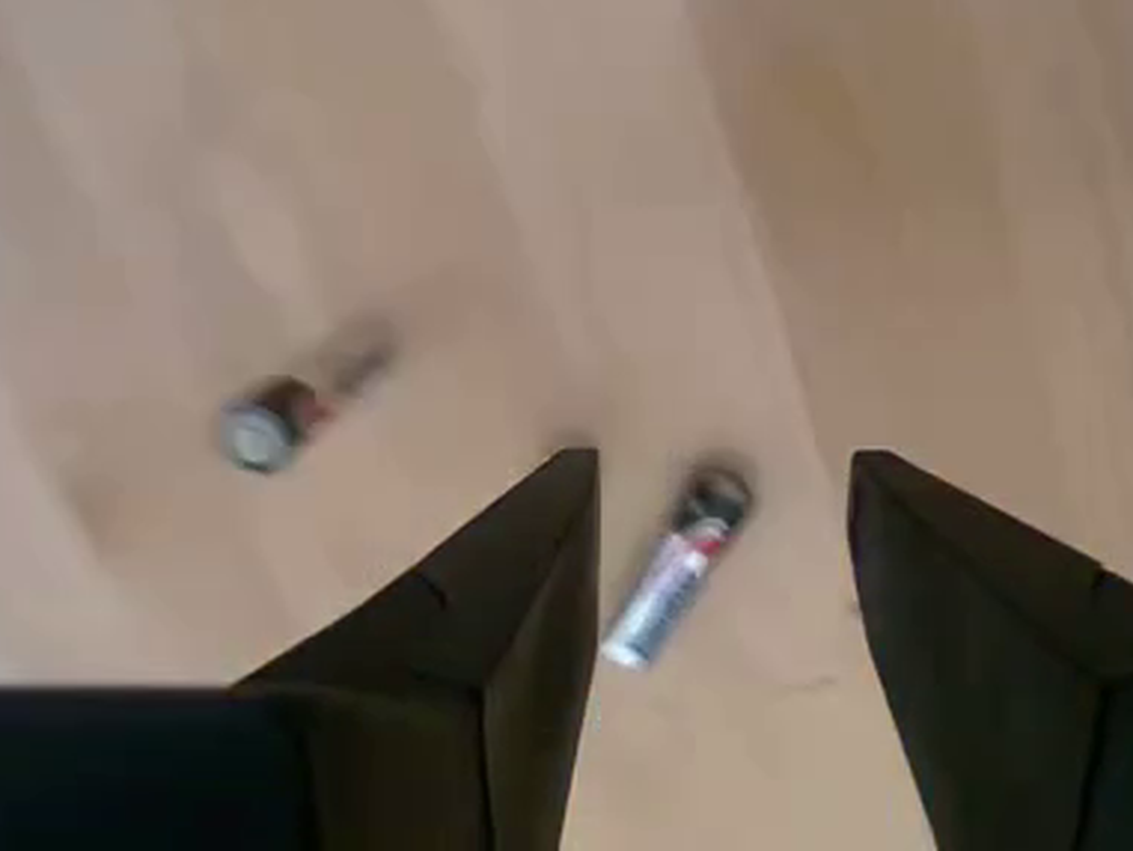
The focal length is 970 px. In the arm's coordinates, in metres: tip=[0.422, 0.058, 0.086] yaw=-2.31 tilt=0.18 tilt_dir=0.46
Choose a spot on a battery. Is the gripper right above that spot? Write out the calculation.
Battery: at (718, 495)
Spot straight below the gripper: (781, 296)
Offset right in the image ≈ -0.012 m
Offset up in the image ≈ -0.045 m
Image right, in the arm's axes = (cos(yaw), sin(yaw)) = (cos(-2.31), sin(-2.31)) = (-0.674, -0.739)
Image up, in the arm's axes = (-sin(yaw), cos(yaw)) = (0.739, -0.674)
Move = offset right × image right + offset up × image up = -0.012 × (-0.674, -0.739) + (-0.045) × (0.739, -0.674) = (-0.025, 0.039) m
Target = tip + move = (0.422, 0.058) + (-0.025, 0.039) = (0.397, 0.097) m
Length of the move = √((-0.025)² + 0.039²) = 0.046 m
Lined up (within 0.02 m)? 0.046 ≥ 0.02, so no
